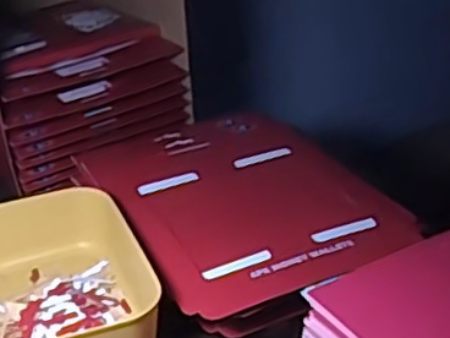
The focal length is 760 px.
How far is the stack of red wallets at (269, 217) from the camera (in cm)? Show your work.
Edge pixels: (76, 159), (420, 238)
Real size ≈ 31.6 cm
Apparent size = √((420 - 76)² + (238 - 159)²) = 353 px
Distance from the camera = focal length × real size / apparent size = 760 × 31.6 / 353 = 68.0 cm
